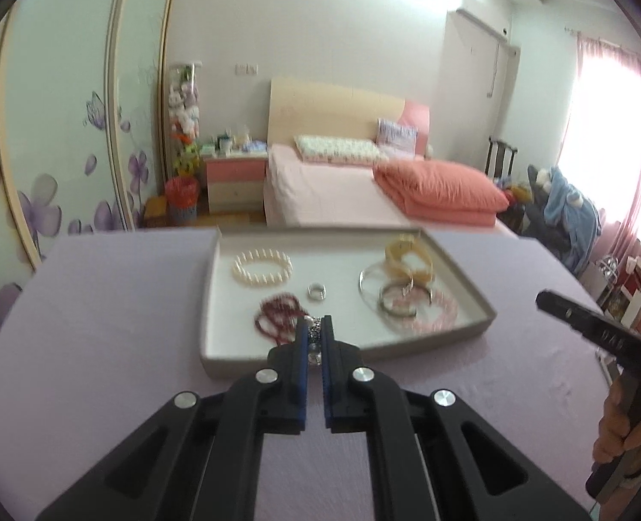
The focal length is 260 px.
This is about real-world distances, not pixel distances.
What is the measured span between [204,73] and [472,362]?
7.490 ft

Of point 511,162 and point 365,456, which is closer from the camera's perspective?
point 365,456

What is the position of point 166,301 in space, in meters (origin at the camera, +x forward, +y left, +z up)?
(0.265, 0.178, -0.048)

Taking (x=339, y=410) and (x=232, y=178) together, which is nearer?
(x=339, y=410)

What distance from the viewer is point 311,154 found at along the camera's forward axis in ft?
5.538

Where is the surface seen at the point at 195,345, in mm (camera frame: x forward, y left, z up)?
(229, 122, -83)

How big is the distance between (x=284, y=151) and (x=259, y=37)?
1.009 metres

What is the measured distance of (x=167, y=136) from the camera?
164.1 centimetres

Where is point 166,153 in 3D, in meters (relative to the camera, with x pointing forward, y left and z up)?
(1.736, 1.242, 0.867)

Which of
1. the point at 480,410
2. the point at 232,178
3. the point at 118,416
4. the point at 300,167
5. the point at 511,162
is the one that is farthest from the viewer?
the point at 511,162

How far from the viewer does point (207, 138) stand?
184.5 centimetres

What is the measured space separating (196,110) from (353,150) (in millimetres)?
1229

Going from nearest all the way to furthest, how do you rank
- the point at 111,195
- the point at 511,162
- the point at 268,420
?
1. the point at 268,420
2. the point at 111,195
3. the point at 511,162

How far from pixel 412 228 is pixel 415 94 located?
2.318 meters

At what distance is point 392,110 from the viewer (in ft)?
6.617

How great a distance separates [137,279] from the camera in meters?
0.283

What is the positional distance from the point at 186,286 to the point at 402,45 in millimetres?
2586

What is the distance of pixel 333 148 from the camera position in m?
1.790

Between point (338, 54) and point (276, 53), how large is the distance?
512 mm

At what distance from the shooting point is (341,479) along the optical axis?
148 mm

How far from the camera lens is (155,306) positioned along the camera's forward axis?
256 mm

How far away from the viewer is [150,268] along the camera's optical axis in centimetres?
30.3
